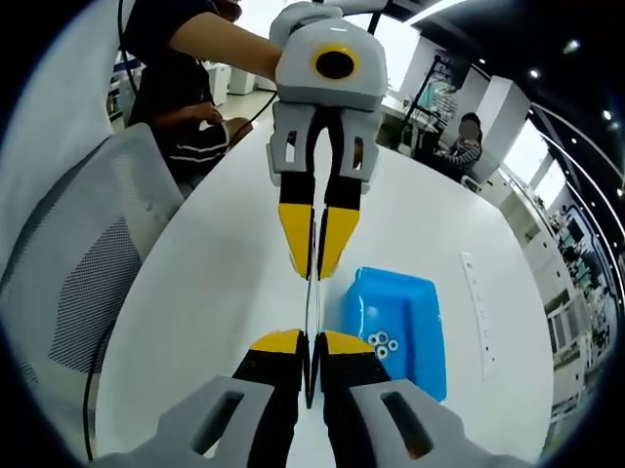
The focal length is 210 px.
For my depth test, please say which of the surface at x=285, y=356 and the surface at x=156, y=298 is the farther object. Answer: The surface at x=156, y=298
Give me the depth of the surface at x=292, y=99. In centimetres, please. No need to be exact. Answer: 13 centimeters
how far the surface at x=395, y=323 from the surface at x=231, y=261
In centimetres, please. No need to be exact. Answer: 24 centimeters
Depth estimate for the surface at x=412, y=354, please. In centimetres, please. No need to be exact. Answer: 22 centimeters
